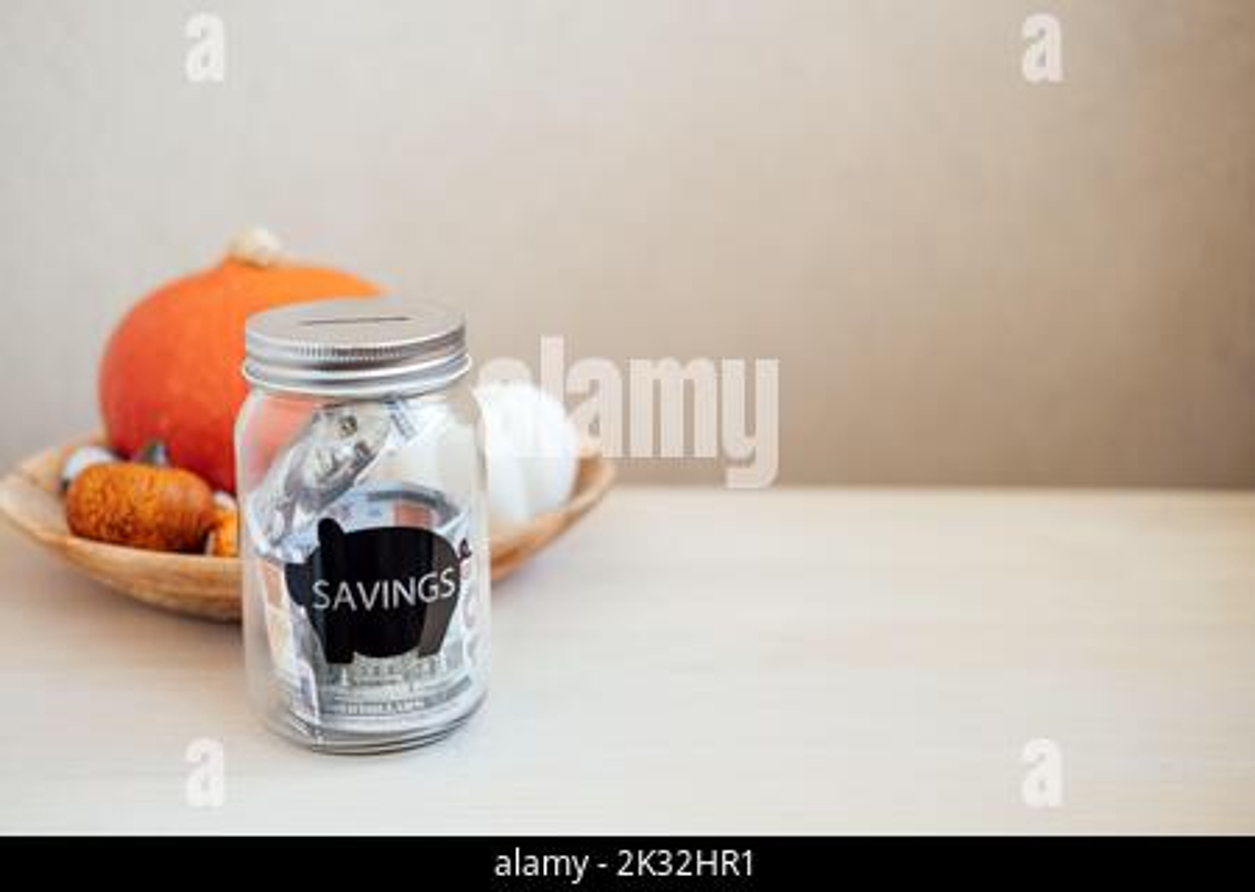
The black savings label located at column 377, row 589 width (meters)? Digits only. 0.054
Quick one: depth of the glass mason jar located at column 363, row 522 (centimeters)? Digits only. 77.6
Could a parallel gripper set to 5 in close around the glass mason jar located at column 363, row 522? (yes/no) Yes.
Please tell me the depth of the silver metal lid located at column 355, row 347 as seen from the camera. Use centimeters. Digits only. 76.3
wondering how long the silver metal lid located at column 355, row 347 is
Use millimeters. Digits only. 69
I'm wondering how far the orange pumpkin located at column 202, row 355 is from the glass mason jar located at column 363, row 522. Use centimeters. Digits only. 21.0
